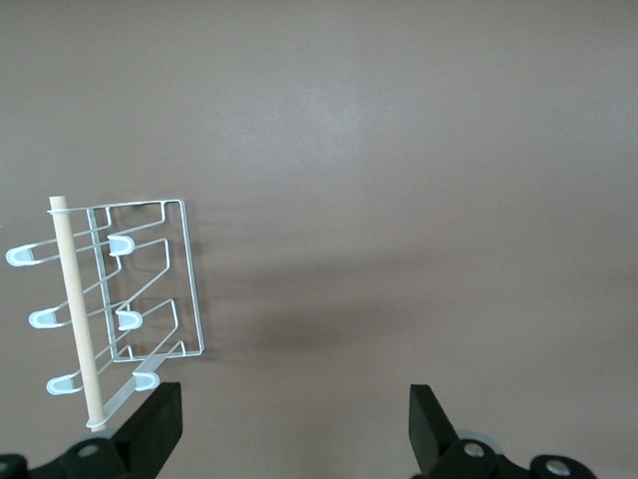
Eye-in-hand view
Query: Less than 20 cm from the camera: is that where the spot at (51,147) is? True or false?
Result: false
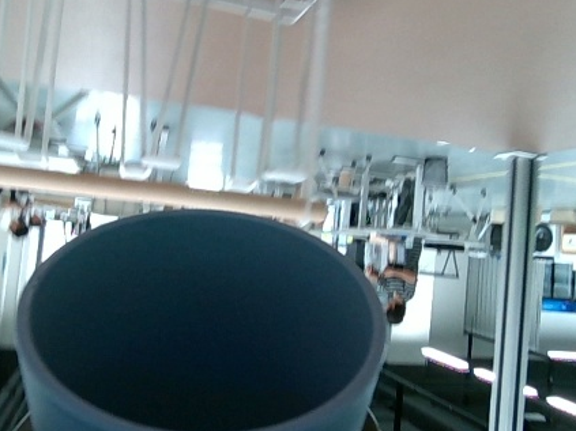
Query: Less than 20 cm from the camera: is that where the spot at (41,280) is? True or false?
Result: true
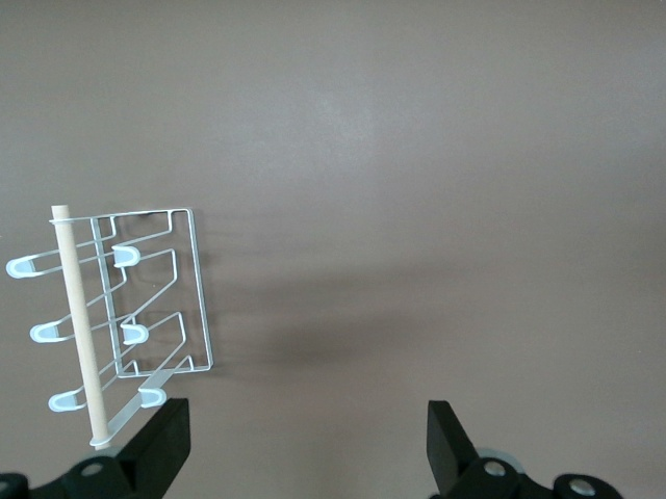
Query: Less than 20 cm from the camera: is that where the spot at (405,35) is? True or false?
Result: false
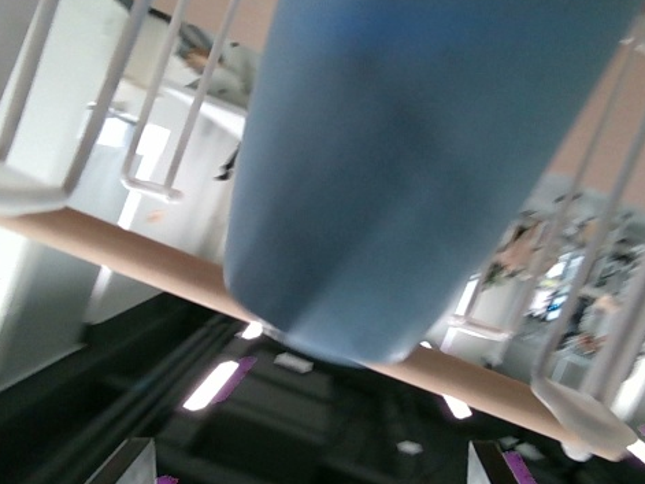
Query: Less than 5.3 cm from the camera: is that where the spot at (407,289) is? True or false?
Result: false
